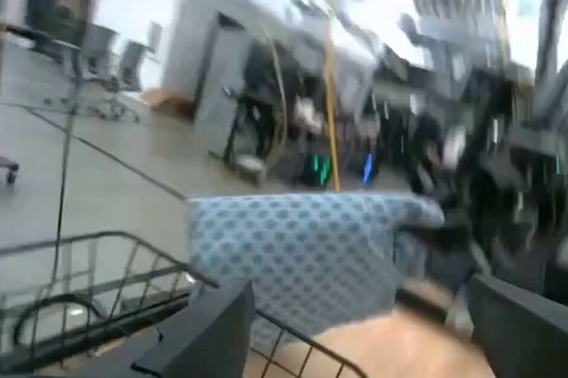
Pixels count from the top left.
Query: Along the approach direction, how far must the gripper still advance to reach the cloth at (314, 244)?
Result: roughly 25.4 cm
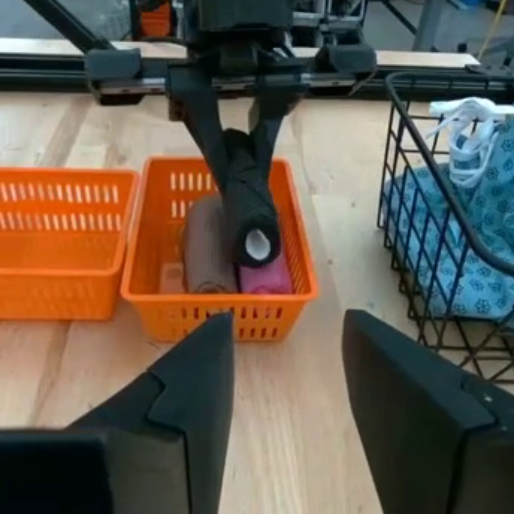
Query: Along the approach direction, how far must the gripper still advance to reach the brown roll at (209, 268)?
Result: roughly 19.5 cm
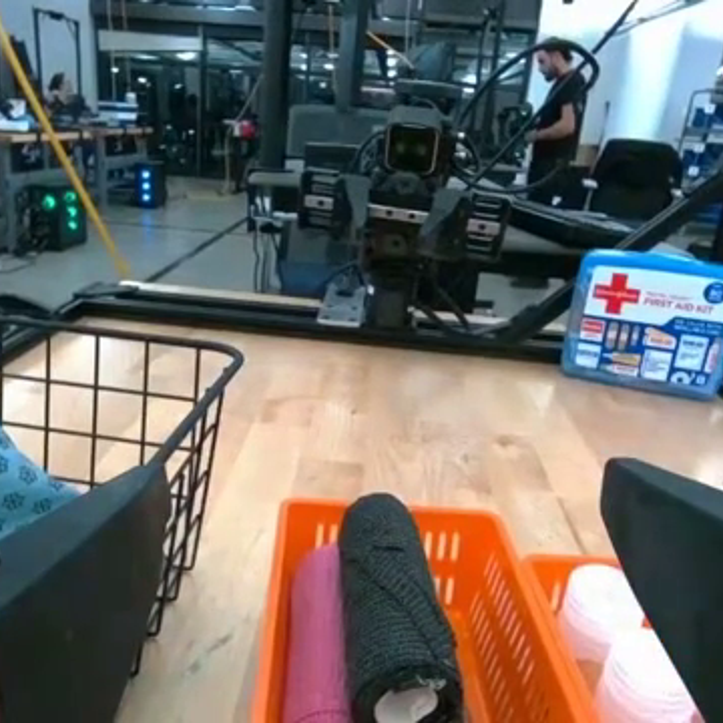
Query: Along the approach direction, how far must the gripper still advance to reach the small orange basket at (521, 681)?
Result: roughly 10.9 cm
